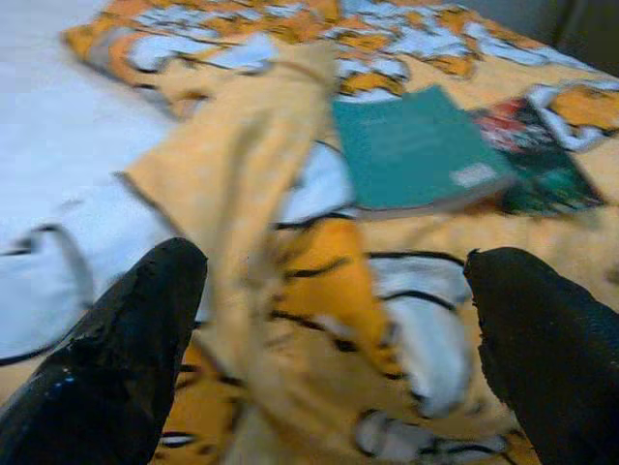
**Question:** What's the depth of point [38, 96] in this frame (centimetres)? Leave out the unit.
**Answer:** 52.5

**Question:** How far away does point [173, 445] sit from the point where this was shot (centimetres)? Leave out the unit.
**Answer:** 28.0

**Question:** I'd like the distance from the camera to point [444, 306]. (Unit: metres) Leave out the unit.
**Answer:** 0.318

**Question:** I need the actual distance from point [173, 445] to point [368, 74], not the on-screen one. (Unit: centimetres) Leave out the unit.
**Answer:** 50.5

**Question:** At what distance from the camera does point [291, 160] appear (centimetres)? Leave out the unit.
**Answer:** 34.4

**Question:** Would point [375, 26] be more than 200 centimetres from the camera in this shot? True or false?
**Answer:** false

